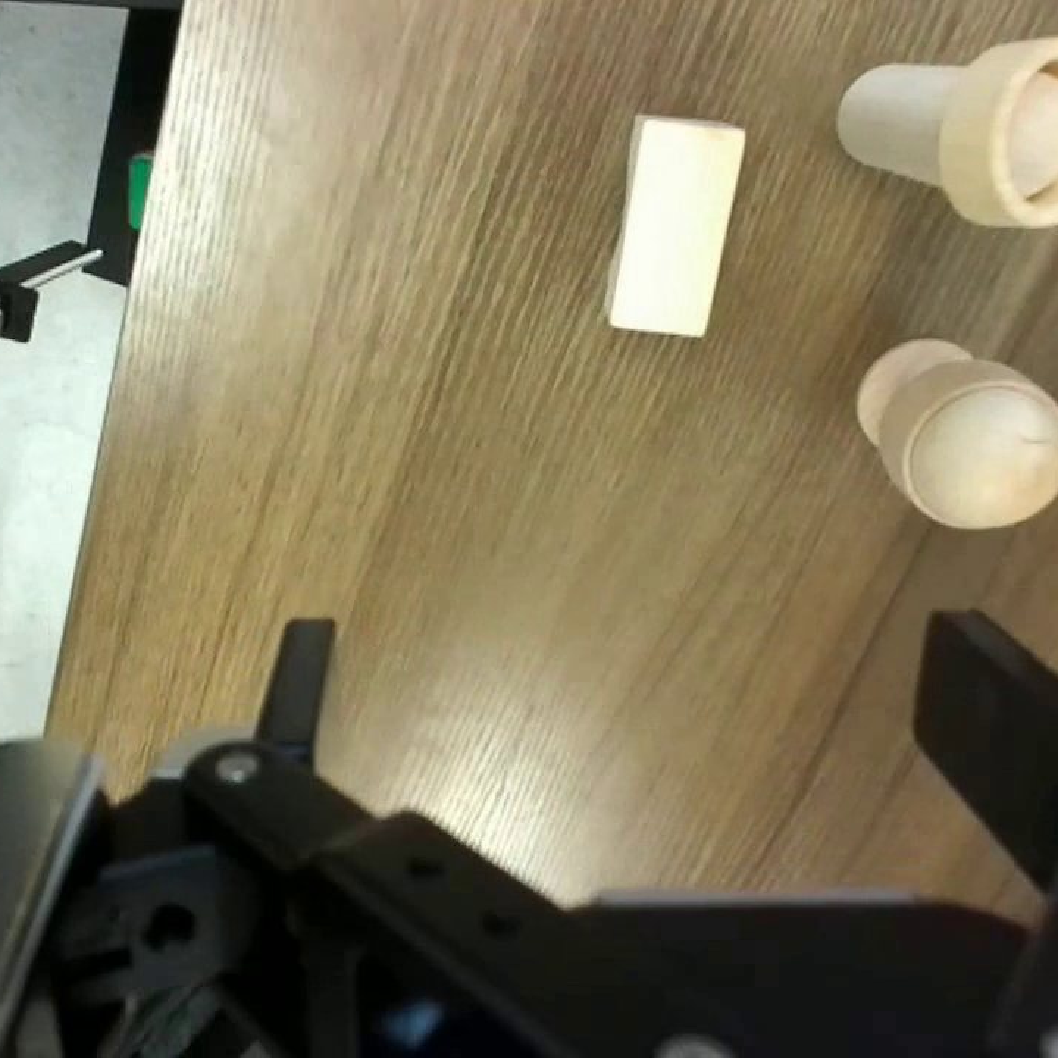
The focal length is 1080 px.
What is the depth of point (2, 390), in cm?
113.3
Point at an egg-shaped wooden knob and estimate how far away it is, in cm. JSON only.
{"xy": [969, 431], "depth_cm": 29.8}
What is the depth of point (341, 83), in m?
0.335
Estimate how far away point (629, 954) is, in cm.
7.7
